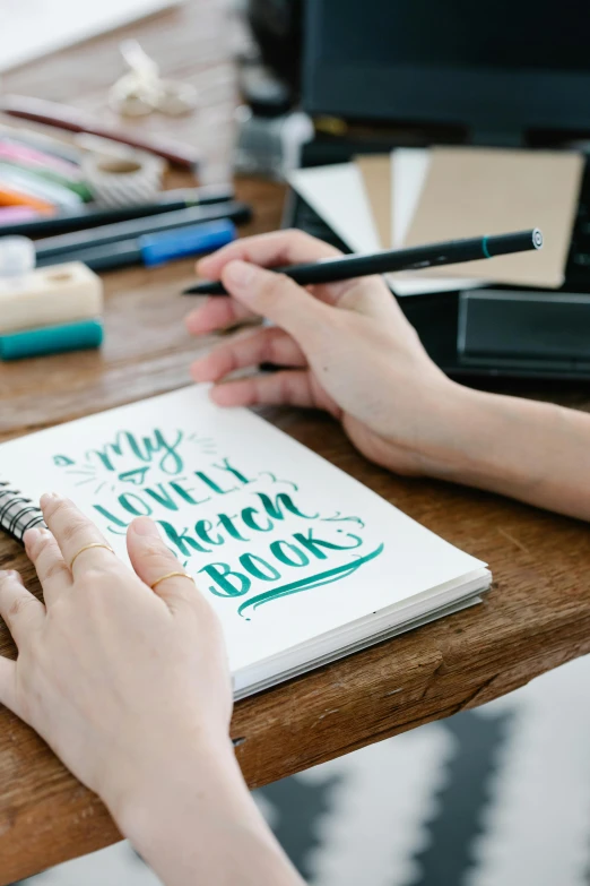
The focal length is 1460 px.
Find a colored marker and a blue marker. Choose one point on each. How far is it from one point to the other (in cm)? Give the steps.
Colored marker: at (137, 230), depth ≈ 81.9 cm
Blue marker: at (150, 248), depth ≈ 81.1 cm
Difference in the image plane ≈ 1.4 cm
Depth difference = 81.9 - 81.1 = 0.8 cm
Straight-line distance = √(difference in the image plane² + depth difference²) = √(1.4² + 0.8²) = 1.6 cm
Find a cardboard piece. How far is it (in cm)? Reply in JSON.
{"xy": [502, 208], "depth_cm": 80.8}
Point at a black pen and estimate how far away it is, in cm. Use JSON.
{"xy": [396, 261], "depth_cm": 66.1}
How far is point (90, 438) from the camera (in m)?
0.66
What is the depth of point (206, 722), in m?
0.53
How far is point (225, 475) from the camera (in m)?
0.65
